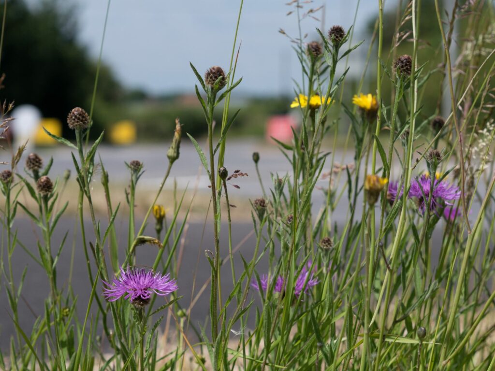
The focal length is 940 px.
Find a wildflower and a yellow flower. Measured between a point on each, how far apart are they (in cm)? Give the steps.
Wildflower: at (138, 286), depth ≈ 48.8 cm
Yellow flower: at (312, 101), depth ≈ 59.5 cm
Gap across the image ≈ 14.3 cm
Depth gap = 59.5 − 48.8 = 10.7 cm
Straight-line distance = √(gap across the image² + depth gap²) = √(14.3² + 10.7²) = 17.9 cm
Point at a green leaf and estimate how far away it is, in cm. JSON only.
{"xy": [200, 153], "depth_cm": 46.7}
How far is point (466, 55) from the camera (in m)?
0.669
